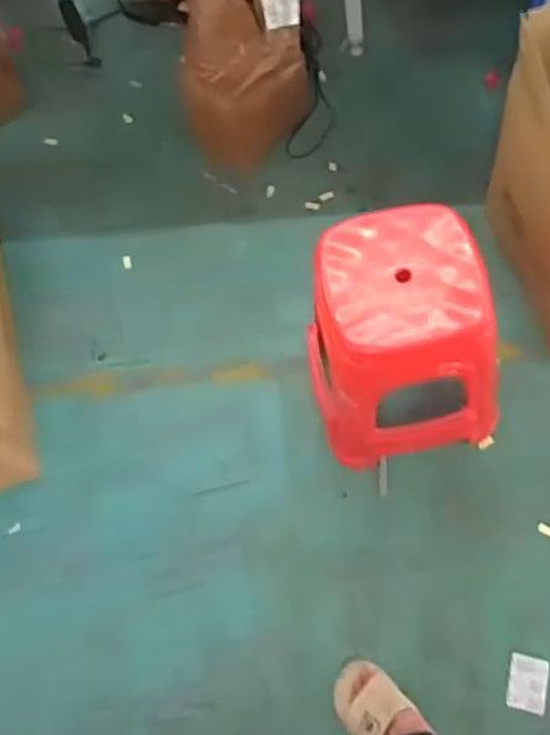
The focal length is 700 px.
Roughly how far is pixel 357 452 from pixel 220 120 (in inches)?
32.56

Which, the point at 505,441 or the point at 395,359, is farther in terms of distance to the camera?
the point at 505,441

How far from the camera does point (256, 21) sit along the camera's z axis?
5.074 feet

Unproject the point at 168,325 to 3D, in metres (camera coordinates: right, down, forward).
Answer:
(-0.268, -0.117, 1.915)

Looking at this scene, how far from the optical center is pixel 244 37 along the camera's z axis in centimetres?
157.3

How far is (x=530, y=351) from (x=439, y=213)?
485 mm

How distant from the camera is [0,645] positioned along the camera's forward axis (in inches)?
72.52

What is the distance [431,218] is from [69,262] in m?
1.018

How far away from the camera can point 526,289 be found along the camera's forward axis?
1.496 m

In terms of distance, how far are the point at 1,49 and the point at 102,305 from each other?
2.516 ft

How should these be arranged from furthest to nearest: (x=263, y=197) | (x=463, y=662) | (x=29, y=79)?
(x=29, y=79), (x=263, y=197), (x=463, y=662)

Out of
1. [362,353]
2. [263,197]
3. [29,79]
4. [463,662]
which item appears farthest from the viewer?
[29,79]

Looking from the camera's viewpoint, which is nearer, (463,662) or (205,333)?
(463,662)

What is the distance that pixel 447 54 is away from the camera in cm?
190.7

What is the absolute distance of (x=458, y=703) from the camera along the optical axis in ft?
4.467

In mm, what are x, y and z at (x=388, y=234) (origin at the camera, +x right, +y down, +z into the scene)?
(202, -235, 1199)

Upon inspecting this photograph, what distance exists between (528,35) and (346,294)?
0.551 meters

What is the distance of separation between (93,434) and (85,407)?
7.2 cm

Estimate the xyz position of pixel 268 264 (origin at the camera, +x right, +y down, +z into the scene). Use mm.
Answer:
(-9, -275, 1851)

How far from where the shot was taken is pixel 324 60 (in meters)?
1.957

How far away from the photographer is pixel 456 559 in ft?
4.753

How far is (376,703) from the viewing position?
1.286 m

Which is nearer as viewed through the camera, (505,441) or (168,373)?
(505,441)
